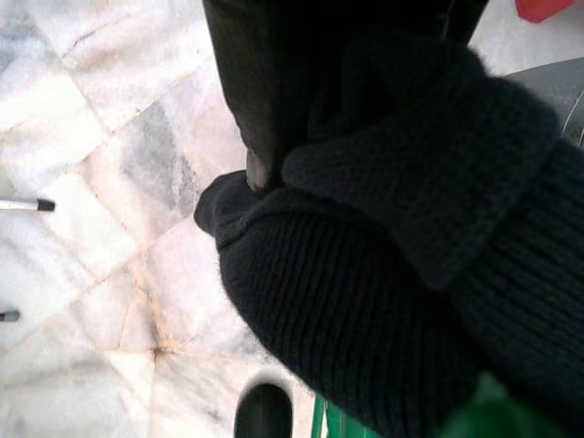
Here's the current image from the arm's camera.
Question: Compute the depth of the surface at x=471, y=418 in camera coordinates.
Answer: I'd estimate 7 cm.

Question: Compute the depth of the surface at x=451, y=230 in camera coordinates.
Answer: I'd estimate 6 cm.

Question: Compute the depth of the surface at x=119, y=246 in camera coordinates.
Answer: I'd estimate 82 cm.

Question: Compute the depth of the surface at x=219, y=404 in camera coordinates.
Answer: I'd estimate 87 cm.

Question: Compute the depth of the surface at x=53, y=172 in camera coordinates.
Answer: I'd estimate 80 cm.

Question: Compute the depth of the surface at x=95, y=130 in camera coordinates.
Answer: I'd estimate 79 cm.

